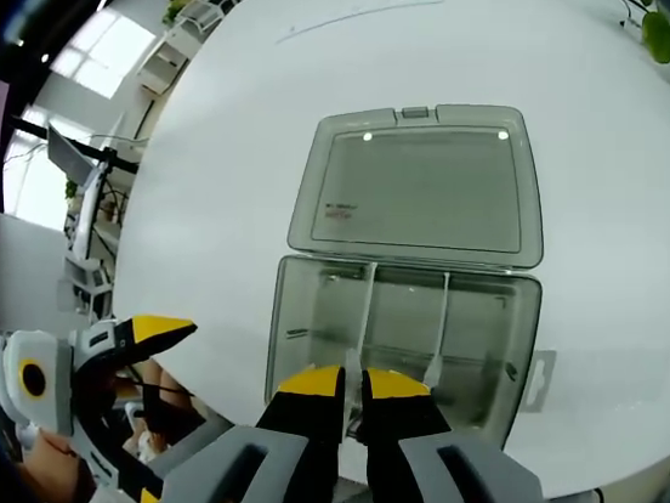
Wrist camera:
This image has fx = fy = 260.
### The spot at pixel (494,84) — depth? (in millimetres) Tell me briefly.
It's about 166 mm away.

### Report the depth value at the spot at pixel (467,378). (in millimetres) Tell me briefly.
The spot at pixel (467,378) sits about 145 mm away.

### How far is the spot at pixel (469,304) from where the picture was taken? (in millimetres) Tell me briefly.
155 mm, roughly.

### Quick one: depth of the spot at pixel (172,365)? (in millimetres) Tell me briefly.
Roughly 302 mm from the viewpoint.

### is the spot at pixel (367,203) more distant from the lens than the spot at pixel (197,295)
no

